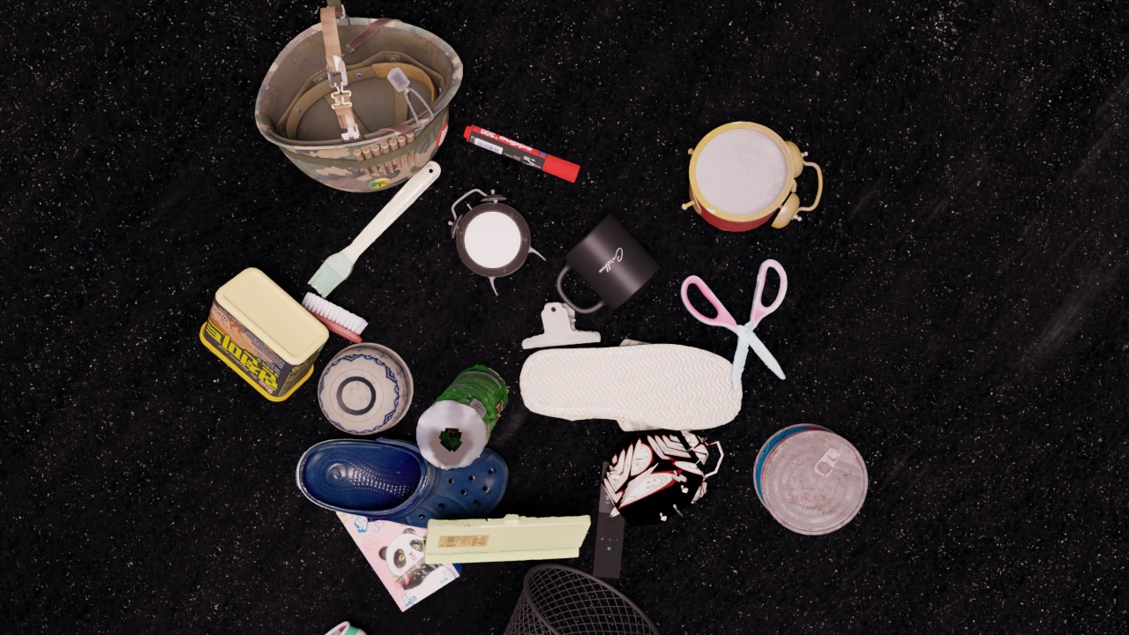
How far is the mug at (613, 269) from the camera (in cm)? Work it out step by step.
Endpoints: (566, 304), (636, 240)
Real size ≈ 11.4 cm
Apparent size = sqrt((636 - 566)^2 + (304 - 240)^2) = 95 px
Focal length ≈ 810 px
Depth = focal length * real size / apparent size = 810 * 11.4 / 95 = 97.2 cm
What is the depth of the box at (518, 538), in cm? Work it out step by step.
Endpoints: (425, 541), (586, 535)
Real size ≈ 19.1 cm
Apparent size = sqrt((586 - 425)^2 + (541 - 535)^2) = 161 px
Depth = focal length * real size / apparent size = 810 * 19.1 / 161 = 96.1 cm
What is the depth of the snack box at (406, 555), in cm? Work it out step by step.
Endpoints: (337, 512), (404, 611)
Real size ≈ 15.0 cm
Apparent size = sqrt((404 - 337)^2 + (611 - 512)^2) = 120 px
Depth = focal length * real size / apparent size = 810 * 15.0 / 120 = 101.2 cm
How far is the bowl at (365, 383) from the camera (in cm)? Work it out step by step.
Endpoints: (317, 390), (413, 390)
Real size ≈ 11.7 cm
Apparent size = 413 - 317 = 96 px
Depth = focal length * real size / apparent size = 810 * 11.7 / 96 = 98.7 cm
